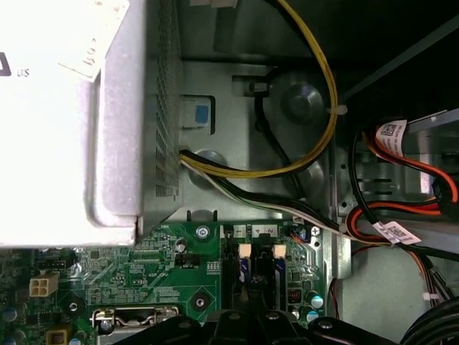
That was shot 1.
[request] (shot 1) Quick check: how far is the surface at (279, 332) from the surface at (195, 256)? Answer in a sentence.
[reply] It's about 9 centimetres.
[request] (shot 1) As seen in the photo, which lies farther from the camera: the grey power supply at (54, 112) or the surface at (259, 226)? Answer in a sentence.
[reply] The surface at (259, 226), it's more distant.
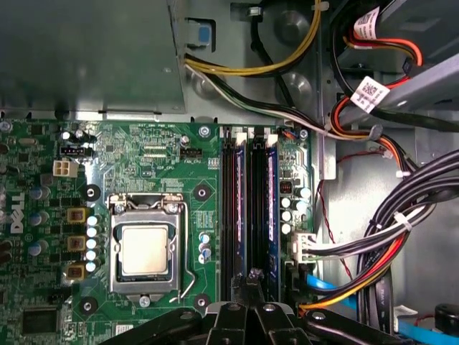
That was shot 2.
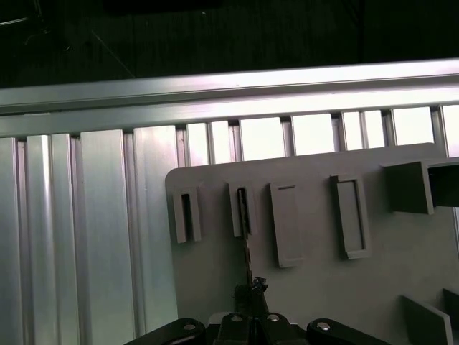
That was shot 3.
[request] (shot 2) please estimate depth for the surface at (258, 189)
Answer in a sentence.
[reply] It's roughly 20 centimetres from the lens.
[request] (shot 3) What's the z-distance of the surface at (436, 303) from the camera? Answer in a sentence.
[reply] The surface at (436, 303) sits about 20 centimetres away.
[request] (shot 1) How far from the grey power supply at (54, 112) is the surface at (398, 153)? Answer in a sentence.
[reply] The distance is about 15 centimetres.
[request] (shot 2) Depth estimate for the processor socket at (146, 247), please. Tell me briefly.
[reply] Estimated at 19 centimetres.
